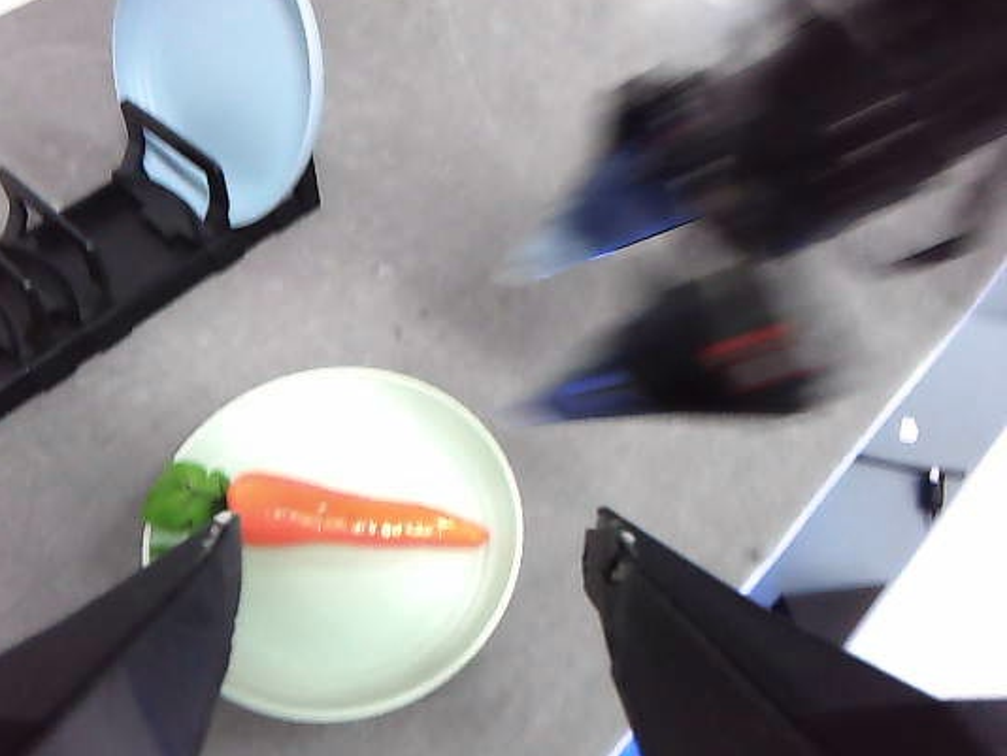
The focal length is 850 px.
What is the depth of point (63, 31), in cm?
77.6
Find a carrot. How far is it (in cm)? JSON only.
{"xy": [283, 511], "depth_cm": 45.0}
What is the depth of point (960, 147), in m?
0.255
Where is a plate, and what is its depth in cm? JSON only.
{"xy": [351, 634], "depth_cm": 44.4}
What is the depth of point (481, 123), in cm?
69.1
